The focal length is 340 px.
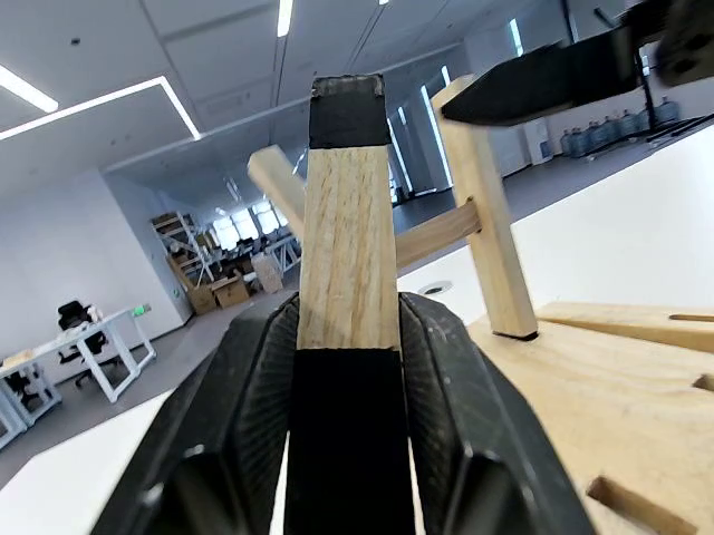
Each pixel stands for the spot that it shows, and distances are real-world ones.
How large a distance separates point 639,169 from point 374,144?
83.1 centimetres

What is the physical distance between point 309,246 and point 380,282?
2.4 cm

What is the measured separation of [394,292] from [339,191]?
39mm

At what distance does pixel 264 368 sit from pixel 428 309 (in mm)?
39

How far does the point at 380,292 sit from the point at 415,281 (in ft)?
1.72

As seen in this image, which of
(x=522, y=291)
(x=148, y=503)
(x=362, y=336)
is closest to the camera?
(x=148, y=503)

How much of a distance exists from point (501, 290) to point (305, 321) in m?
0.22

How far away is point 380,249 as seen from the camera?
0.320ft

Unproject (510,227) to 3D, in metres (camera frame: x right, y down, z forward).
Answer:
(0.119, -0.044, 0.262)

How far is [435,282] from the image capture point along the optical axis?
0.57 meters

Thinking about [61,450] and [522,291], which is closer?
[522,291]

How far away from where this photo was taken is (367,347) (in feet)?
0.28

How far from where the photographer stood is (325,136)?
0.382 ft

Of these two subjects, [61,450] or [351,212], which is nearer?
[351,212]

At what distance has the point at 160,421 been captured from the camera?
6.7 cm

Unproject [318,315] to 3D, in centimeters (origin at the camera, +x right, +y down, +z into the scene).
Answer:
(-1.0, 0.8, 8.8)

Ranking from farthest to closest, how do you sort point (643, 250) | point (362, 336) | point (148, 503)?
point (643, 250) > point (362, 336) > point (148, 503)

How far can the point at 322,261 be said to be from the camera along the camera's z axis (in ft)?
0.32

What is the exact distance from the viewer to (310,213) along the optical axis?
10.5cm

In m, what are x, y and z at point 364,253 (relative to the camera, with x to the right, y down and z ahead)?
(0.002, -0.009, 0.097)

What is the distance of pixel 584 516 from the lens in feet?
0.20

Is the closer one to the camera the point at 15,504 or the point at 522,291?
the point at 522,291

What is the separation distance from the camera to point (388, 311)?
8.7cm
